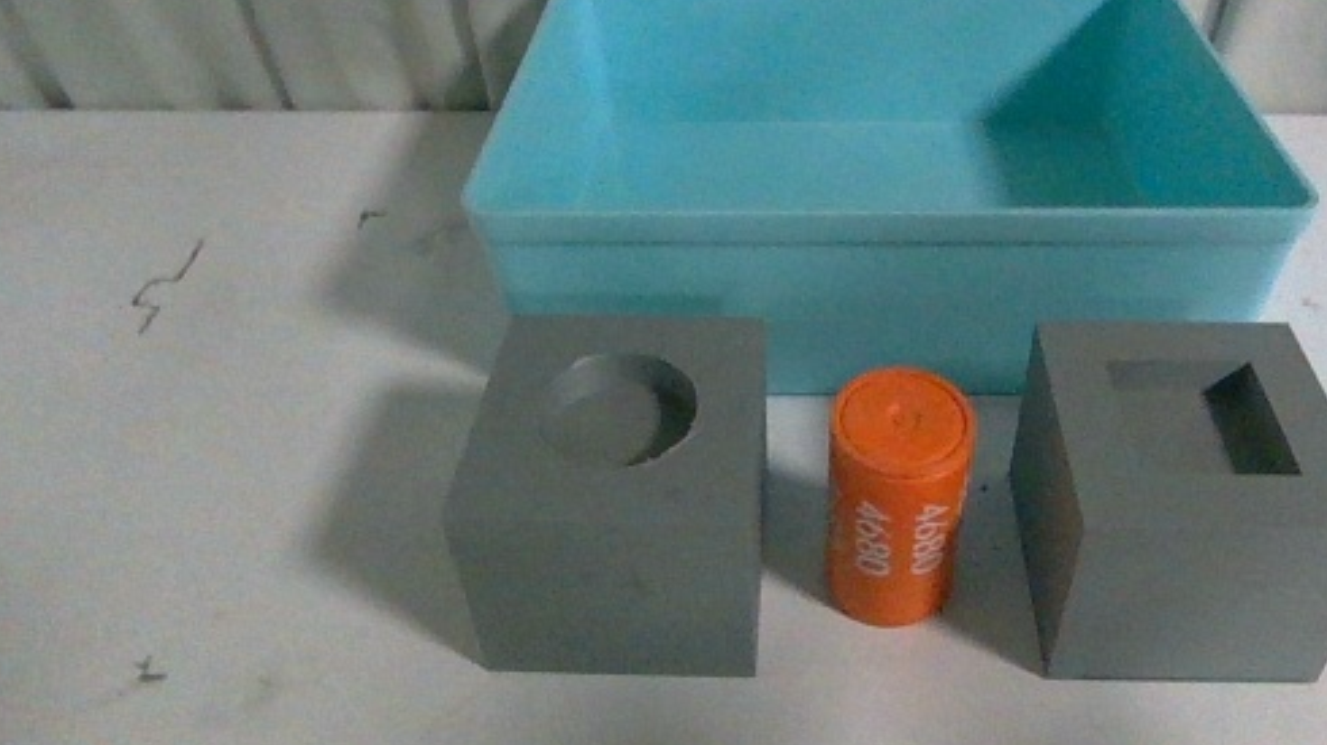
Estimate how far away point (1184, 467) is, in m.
0.342
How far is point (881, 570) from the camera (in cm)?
35.0
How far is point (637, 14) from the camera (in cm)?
53.5
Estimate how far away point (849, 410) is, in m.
0.340
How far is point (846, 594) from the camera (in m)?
0.366
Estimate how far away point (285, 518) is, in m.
0.425
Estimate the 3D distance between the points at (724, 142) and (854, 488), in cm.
31.7
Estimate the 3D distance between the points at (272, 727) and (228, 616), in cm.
7.1
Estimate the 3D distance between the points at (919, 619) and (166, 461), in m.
0.335
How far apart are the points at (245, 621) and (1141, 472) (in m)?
0.335
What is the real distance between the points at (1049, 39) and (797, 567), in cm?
33.6
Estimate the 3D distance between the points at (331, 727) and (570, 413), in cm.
11.7
